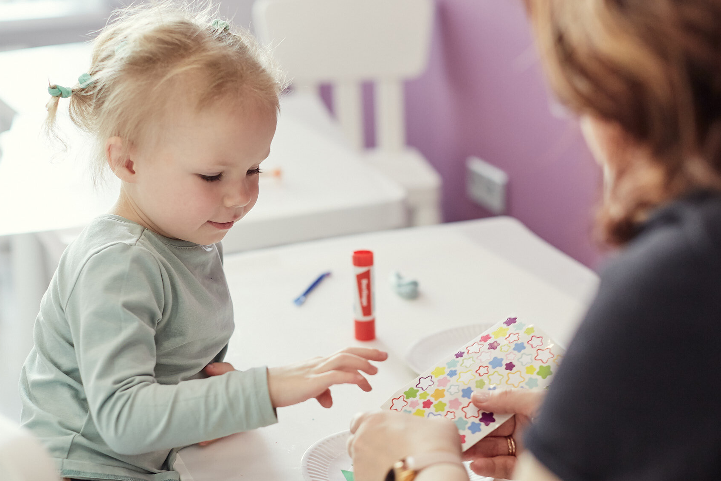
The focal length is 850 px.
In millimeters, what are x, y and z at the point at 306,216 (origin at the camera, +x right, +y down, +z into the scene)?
(-104, -47, 1648)

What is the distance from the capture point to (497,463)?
90cm

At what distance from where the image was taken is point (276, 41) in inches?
99.2

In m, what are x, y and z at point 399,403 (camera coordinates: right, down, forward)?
(0.04, 0.18, 0.94)

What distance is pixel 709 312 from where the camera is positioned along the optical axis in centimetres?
48

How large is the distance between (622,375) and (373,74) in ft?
7.30

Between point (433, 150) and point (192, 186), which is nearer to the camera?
point (192, 186)

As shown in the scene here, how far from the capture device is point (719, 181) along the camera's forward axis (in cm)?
50

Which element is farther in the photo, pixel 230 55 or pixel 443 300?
pixel 443 300

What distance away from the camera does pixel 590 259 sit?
2.31 metres

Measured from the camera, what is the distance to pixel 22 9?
359 centimetres

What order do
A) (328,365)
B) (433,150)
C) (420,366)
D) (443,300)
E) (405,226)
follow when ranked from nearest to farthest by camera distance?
(328,365) → (420,366) → (443,300) → (405,226) → (433,150)

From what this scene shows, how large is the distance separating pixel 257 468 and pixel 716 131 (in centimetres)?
64

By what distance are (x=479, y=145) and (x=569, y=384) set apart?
7.59 ft

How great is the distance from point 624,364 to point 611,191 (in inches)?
5.5

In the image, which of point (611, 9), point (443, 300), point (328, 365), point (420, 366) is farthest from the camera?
point (443, 300)

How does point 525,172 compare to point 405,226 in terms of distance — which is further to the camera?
point 525,172

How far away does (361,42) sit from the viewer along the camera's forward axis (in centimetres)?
261

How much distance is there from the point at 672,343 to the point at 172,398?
0.55 m

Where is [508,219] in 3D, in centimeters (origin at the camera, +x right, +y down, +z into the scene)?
(30, -4, 171)

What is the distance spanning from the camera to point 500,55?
2.53 metres

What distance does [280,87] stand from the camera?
104 cm

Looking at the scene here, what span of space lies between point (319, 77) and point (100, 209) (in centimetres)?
121
